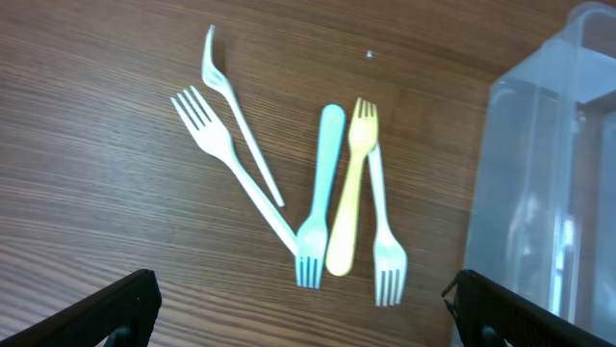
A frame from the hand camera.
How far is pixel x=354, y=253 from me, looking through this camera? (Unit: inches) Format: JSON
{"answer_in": 10}

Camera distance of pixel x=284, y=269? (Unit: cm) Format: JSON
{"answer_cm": 26}

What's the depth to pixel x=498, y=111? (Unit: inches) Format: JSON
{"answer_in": 11}

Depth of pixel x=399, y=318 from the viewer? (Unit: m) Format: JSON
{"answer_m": 0.26}

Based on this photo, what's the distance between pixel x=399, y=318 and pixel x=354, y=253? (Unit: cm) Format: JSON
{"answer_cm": 7}

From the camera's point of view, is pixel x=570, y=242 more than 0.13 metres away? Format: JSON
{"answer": true}

